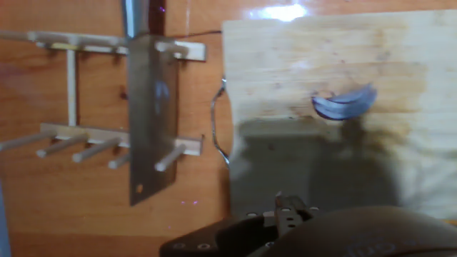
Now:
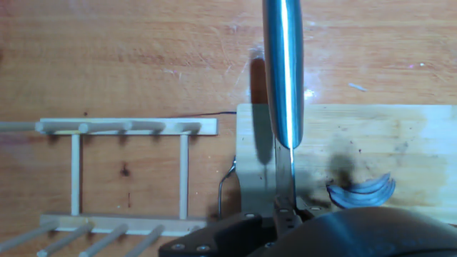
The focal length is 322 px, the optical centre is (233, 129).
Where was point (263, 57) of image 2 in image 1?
out of view
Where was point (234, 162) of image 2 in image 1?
[224, 81]
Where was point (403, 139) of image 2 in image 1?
[384, 48]
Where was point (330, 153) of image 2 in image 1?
[314, 66]
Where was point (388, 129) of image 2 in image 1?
[371, 39]
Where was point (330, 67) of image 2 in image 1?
out of view
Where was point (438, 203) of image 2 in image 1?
[417, 109]
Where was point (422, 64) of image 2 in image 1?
out of view
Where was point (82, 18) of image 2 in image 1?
out of view
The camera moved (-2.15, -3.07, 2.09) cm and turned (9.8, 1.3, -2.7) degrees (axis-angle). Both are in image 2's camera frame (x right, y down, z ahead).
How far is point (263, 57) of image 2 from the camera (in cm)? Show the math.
Match in image 1: out of view, so can't triangulate
Depth ≈ 38.7 cm
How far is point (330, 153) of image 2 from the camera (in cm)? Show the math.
Match in image 1: (314, 66)
Lens distortion: small
With the camera's turn undone = (314, 66) rotated by (-9.8, -1.3, 2.7) degrees = (306, 126)
Disparity in y = 126 − 153 = -27 px
Pixels from centre = 126 − 129 = -3 px
Depth = (focal length × move down − pixels from centre × move ahead) / disparity = (322 × (-3.07) − (-3) × 2.09) / (-27) = (-988.54 − (-6.27)) / (-27) = -982.27 / (-27) = 36.4 cm
